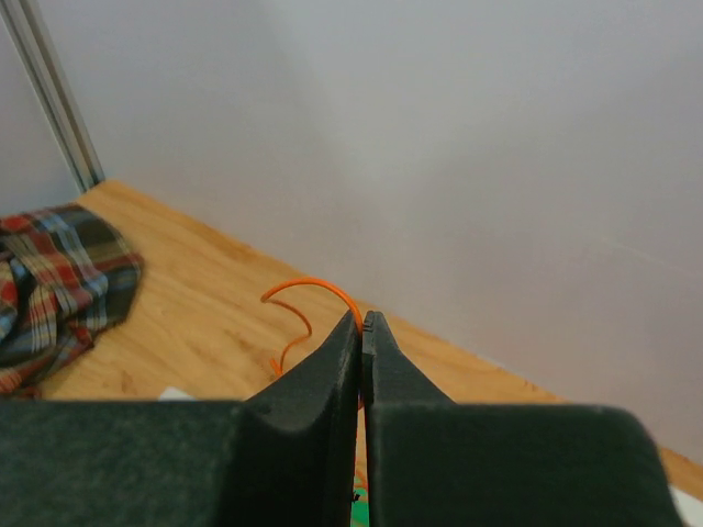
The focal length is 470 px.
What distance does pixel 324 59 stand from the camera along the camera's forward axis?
0.431 metres

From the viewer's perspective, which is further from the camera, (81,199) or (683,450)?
(81,199)

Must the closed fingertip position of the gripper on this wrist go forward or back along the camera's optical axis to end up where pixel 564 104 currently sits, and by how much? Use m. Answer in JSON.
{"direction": "forward", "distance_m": 0.198}

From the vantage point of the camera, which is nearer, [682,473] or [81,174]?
[682,473]

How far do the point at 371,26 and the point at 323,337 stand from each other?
1.161ft

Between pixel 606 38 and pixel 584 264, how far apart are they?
0.647 ft

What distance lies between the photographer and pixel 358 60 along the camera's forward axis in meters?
0.414

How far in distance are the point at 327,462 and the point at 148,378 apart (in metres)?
0.534

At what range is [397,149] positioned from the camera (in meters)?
0.452

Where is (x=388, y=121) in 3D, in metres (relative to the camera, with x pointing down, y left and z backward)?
(-0.132, -0.035, -0.437)

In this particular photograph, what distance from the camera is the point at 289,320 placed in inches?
23.71

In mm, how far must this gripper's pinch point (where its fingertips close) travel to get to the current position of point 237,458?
113

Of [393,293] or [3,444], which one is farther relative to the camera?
[393,293]

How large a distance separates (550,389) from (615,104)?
35.1 centimetres

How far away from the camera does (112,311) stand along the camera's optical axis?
57.9 cm

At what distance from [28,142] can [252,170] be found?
0.339 meters

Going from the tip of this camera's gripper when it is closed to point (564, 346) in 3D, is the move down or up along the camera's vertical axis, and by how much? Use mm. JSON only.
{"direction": "down", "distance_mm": 72}

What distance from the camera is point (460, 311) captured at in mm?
546

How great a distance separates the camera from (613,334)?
1.489 feet

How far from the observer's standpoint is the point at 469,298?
52.7 centimetres

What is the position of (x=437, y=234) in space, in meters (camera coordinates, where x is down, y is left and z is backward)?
(-0.031, -0.091, -0.492)

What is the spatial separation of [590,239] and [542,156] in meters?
0.090

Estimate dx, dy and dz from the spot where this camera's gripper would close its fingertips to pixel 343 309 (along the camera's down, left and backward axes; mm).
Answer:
(41, 14, -470)

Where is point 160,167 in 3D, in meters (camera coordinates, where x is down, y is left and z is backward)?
(-0.134, 0.264, -0.674)

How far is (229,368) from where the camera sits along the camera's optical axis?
553 millimetres

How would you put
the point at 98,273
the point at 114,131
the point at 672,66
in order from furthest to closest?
the point at 114,131 → the point at 98,273 → the point at 672,66

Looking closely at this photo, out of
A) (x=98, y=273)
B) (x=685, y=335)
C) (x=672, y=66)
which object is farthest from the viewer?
(x=98, y=273)
